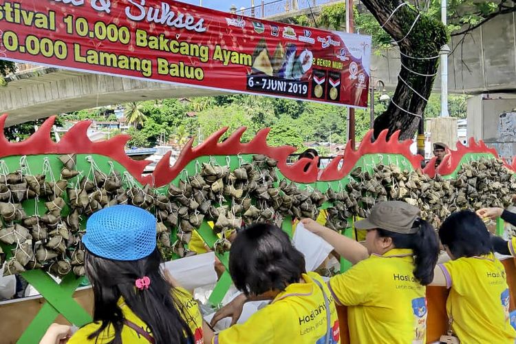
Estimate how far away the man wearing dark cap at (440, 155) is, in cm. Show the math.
Endpoints: (436, 142), (436, 167)
Physical size ≈ 33.3 cm
Size in the image = 167 − 142 = 25 px
Focal length ≈ 490 px
Distance = focal length × physical size / size in the image = 490 × 33.3 / 25 = 652.7 cm
